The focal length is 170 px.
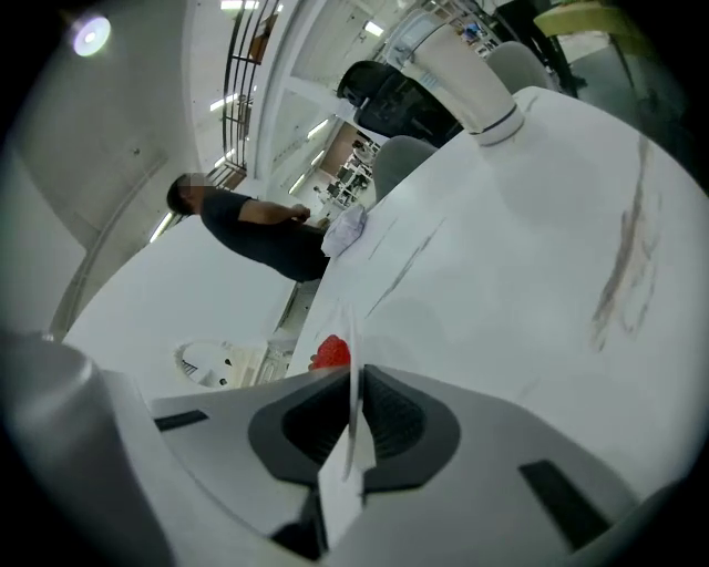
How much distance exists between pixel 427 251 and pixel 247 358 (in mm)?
1967

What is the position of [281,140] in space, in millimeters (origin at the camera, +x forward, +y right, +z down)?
(2923, -1712, -3243)

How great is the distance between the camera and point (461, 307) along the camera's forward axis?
12.5 cm

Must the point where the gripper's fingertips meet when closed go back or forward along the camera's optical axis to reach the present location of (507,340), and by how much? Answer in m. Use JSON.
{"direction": "back", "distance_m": 0.024}

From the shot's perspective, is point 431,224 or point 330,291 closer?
point 431,224

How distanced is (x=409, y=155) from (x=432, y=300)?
0.746 meters

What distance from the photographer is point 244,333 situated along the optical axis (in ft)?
5.122

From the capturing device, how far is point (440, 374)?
4.44 inches

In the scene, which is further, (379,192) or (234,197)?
(379,192)

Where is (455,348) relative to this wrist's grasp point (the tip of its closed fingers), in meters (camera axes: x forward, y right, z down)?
(0.006, 0.082, -0.003)

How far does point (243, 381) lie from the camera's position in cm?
138.3

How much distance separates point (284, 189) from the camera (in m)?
4.694

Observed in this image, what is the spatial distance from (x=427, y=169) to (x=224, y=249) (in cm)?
213.1

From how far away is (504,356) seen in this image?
8.0 centimetres

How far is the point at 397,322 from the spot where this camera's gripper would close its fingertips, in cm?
9.4

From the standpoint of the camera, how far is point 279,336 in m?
1.737

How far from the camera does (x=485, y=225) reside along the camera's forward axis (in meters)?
0.132

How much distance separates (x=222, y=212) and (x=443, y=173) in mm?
820

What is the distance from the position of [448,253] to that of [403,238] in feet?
0.332

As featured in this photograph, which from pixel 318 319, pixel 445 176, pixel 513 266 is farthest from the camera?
pixel 318 319

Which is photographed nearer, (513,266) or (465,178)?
(513,266)

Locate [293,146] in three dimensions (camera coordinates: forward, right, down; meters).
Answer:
(3.666, -1.760, -3.725)

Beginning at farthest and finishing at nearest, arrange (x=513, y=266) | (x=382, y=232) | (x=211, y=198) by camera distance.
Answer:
(x=211, y=198), (x=382, y=232), (x=513, y=266)

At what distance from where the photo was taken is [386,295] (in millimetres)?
228

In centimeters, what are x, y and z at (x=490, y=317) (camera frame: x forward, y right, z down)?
(10.0, 9.4, 2.4)

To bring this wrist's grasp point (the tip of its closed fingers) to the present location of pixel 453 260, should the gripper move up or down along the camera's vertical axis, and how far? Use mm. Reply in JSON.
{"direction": "up", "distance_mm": 75}

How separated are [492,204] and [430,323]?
5.33 inches
